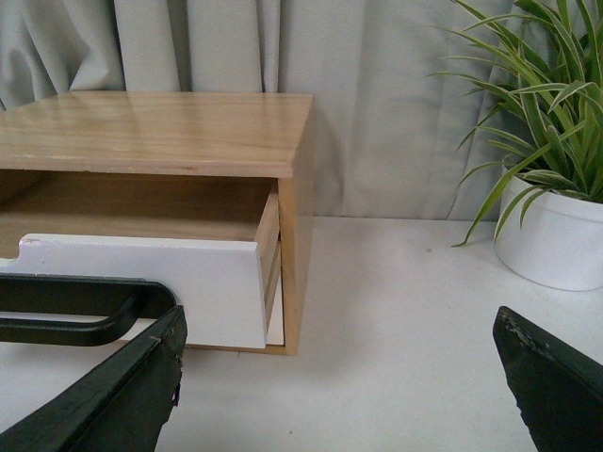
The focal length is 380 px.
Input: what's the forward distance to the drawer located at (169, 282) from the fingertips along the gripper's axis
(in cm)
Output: approx. 9.8 centimetres
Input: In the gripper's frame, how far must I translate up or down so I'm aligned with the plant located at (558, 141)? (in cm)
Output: down by 5.2 centimetres
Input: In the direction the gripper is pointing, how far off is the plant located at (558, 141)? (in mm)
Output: approx. 334 millimetres
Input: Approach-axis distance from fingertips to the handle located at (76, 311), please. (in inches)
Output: approx. 3.8 inches
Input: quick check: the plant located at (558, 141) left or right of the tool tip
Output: right
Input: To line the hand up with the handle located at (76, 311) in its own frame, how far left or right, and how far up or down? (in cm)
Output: left by 14.7 centimetres, down by 8.8 centimetres
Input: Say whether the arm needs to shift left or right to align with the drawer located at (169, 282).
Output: left
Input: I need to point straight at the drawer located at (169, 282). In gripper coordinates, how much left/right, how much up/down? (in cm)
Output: left by 8.6 centimetres, down by 6.6 centimetres
